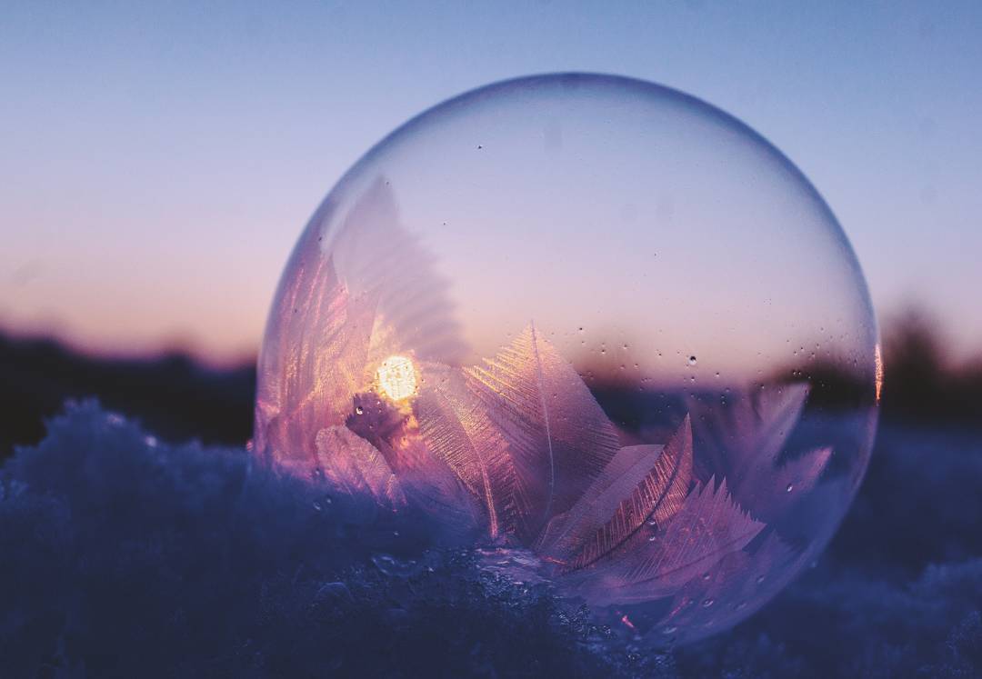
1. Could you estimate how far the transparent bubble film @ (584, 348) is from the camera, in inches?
~5.6 in
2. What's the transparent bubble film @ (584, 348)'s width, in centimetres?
~6.8 cm
